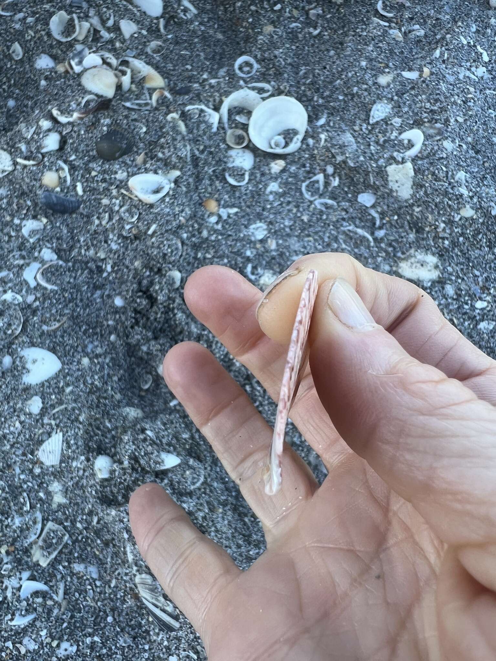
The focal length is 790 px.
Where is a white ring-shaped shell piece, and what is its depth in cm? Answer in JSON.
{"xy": [277, 124], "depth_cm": 33.3}
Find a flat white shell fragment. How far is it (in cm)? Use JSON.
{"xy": [291, 379], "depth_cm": 20.9}
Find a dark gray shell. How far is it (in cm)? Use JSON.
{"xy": [60, 203], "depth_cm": 32.4}
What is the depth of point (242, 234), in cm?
32.4
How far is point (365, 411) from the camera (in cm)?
23.8
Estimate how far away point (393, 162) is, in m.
0.33
